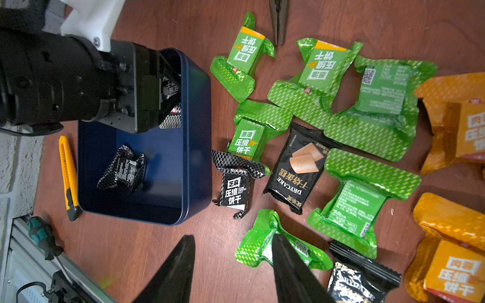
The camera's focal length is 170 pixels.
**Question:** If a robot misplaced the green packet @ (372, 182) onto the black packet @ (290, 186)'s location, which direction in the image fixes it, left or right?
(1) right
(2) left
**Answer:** (1)

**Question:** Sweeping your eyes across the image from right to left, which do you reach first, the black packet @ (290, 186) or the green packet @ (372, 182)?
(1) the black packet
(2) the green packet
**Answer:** (2)

